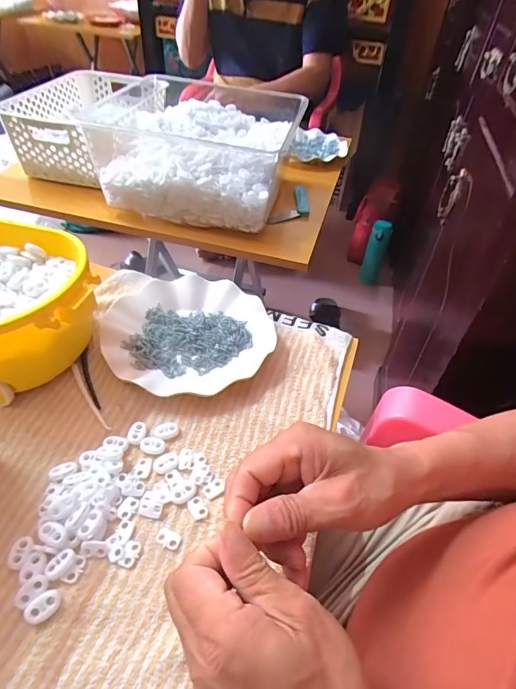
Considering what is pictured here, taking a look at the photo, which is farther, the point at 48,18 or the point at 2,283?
the point at 48,18

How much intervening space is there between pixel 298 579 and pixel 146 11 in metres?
1.87

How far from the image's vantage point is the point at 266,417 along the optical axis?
0.40m

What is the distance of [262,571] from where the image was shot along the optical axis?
0.22 m

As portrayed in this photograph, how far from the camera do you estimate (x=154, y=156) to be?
618mm

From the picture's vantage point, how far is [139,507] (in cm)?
33.4

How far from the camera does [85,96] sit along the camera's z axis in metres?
0.85

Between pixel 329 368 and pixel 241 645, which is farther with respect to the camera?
pixel 329 368

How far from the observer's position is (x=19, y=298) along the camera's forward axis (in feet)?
1.32

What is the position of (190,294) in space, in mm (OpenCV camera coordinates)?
(-84, -62, 510)

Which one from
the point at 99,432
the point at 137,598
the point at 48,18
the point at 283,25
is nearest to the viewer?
the point at 137,598

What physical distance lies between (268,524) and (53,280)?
1.058ft

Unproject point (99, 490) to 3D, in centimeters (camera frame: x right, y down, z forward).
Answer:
(-12.8, 11.8, 33.3)

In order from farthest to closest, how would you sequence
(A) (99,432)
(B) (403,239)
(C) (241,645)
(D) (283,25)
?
(B) (403,239), (D) (283,25), (A) (99,432), (C) (241,645)

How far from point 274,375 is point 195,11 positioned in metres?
1.10

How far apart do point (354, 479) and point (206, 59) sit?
131.4cm

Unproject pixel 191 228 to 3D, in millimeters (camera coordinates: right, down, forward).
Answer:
(-104, -182, 650)

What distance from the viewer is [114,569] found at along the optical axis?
30.2cm

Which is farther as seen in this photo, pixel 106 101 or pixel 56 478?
pixel 106 101

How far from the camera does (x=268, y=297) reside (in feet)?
4.21

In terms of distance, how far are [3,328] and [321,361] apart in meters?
0.30

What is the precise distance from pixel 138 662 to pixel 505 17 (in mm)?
1035

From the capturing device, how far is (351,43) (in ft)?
4.33
